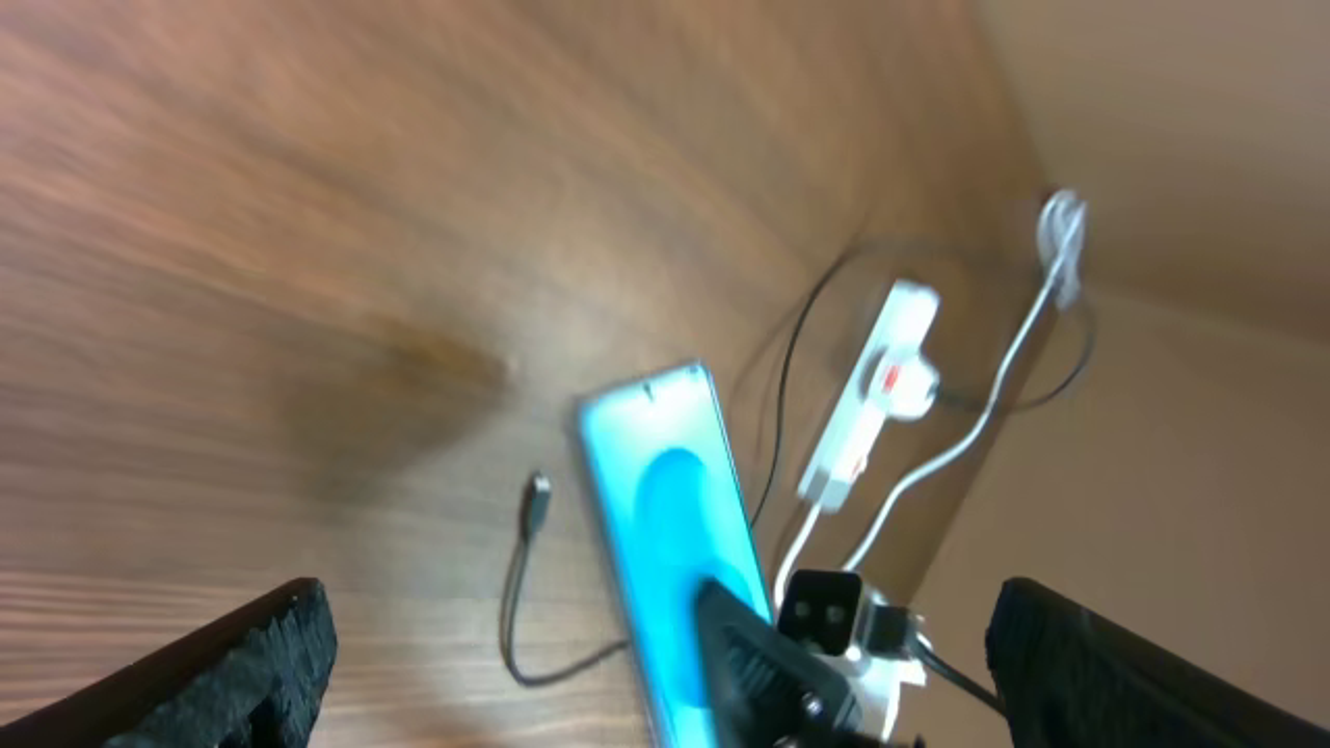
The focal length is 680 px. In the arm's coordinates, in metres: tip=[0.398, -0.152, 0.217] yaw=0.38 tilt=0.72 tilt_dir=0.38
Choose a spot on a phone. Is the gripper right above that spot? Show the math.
Phone: at (649, 424)
Where the gripper would land: (260, 256)
Error right in the picture ≈ 0.080 m
Error up in the picture ≈ -0.044 m
Picture right, in the arm's axes = (cos(yaw), sin(yaw)) = (cos(0.38), sin(0.38)) = (0.929, 0.371)
Picture up, in the arm's axes = (-sin(yaw), cos(yaw)) = (-0.371, 0.929)
Move = error right × picture right + error up × picture up = 0.080 × (0.929, 0.371) + (-0.044) × (-0.371, 0.929) = (0.091, -0.011) m
Target = tip + move = (0.398, -0.152) + (0.091, -0.011) = (0.489, -0.163) m
Distance to move = √(0.091² + (-0.011)²) = 0.092 m
Lined up (within 0.02 m)? 0.092 ≥ 0.02, so no
